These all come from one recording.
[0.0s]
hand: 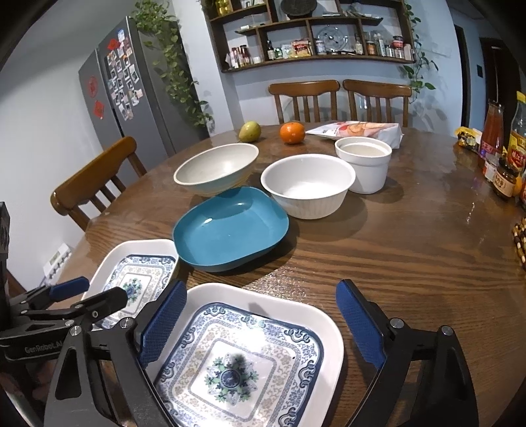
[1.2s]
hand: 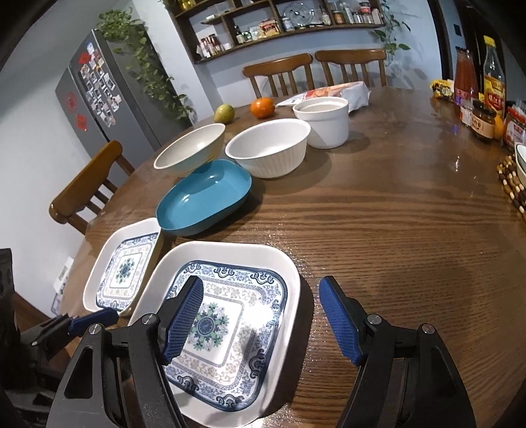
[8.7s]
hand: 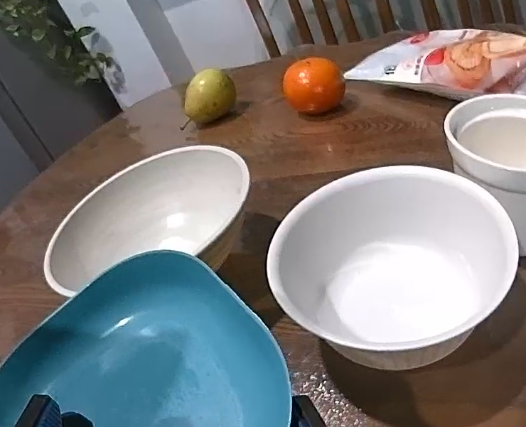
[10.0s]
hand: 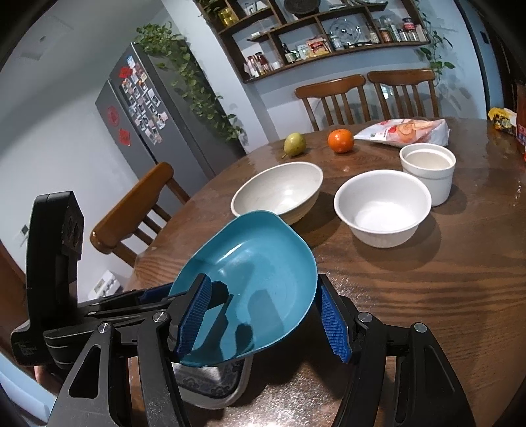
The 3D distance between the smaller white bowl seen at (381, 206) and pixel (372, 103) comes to 1.214 m.
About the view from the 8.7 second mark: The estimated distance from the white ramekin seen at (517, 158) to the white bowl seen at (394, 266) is 0.111 m.
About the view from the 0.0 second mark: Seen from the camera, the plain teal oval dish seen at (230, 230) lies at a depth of 0.251 m.
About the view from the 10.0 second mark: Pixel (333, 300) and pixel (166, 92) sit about 1.351 m from each other.
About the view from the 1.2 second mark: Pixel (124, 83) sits 0.804 m from the camera.
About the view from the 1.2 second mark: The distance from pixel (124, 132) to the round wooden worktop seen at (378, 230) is 1.497 m.
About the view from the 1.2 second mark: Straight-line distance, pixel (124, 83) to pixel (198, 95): 0.549 m.
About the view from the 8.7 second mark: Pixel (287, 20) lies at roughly 1.292 m from the camera.
